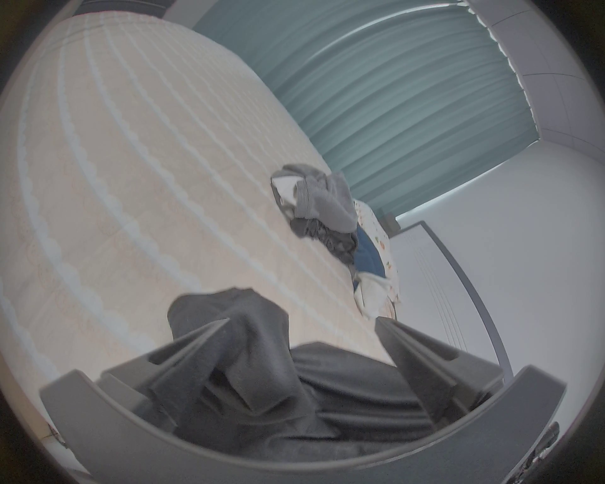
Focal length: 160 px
(1) Give the range difference of the spot at column 383, row 123 relative to the spot at column 196, row 275. I need it in cm.
Solution: 97.1cm.
(2) From the spot at column 196, row 275, how far is the spot at column 213, row 199 in cm?
Solution: 11.4cm.
(3) Guess how far the spot at column 340, row 197 is from the lens. I need it in cm.
Solution: 39.7cm.
(4) what depth is the spot at column 296, row 140 at
I need it in cm.
Solution: 75.2cm.
(5) Distance of the spot at column 325, row 343 from the lens in cm?
Solution: 25.9cm.
